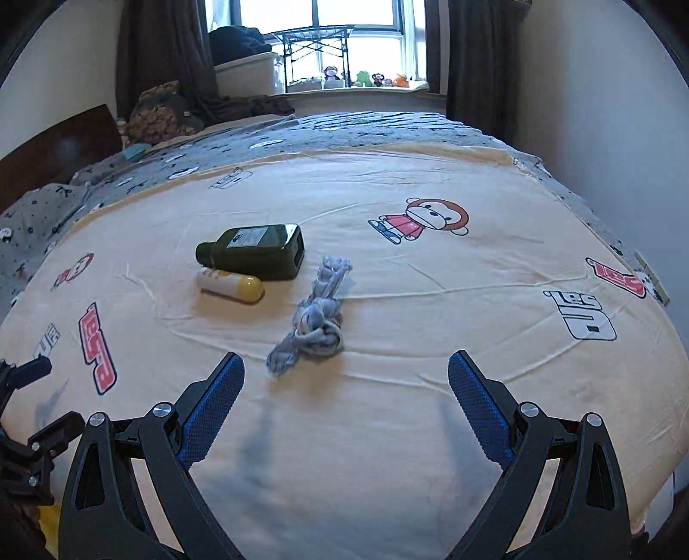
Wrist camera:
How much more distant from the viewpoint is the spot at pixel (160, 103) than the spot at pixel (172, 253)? approximately 30.1 inches
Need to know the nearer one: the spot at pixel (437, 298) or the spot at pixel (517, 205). the spot at pixel (437, 298)
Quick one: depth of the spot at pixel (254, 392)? approximately 5.7 inches
